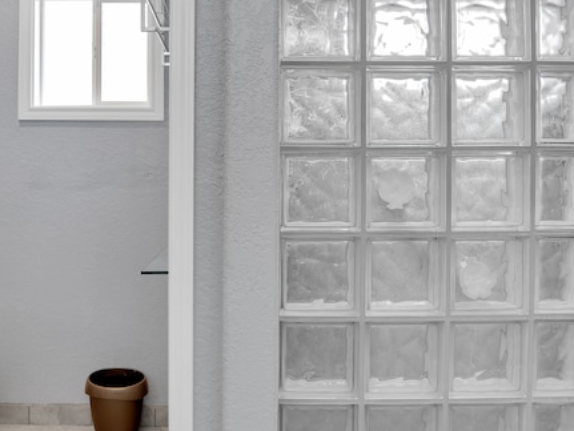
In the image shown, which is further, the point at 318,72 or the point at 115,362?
the point at 115,362

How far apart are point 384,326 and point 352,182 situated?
315 mm

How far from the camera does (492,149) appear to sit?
120cm

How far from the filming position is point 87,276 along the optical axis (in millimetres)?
2497

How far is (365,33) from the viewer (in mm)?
1166

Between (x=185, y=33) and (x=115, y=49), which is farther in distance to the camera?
(x=115, y=49)

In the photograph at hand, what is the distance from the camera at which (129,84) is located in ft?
8.41

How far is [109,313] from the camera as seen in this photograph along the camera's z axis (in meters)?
2.52

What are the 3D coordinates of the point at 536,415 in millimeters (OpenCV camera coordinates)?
(525, 423, 1266)

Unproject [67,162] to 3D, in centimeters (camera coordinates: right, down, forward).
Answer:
(-100, -24, 245)

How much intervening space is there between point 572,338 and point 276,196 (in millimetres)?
702

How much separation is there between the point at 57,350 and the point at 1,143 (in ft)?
3.25

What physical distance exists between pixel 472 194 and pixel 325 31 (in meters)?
0.47

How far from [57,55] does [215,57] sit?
1.71 meters

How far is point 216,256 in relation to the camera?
3.94 ft

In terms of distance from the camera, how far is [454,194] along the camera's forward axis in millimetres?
1213

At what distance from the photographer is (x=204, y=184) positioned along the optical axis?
1.19m

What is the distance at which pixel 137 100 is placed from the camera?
255cm

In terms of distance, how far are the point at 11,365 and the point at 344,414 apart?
6.29 feet

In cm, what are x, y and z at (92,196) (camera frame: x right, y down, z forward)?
(-89, -9, 246)

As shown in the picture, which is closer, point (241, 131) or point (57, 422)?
point (241, 131)
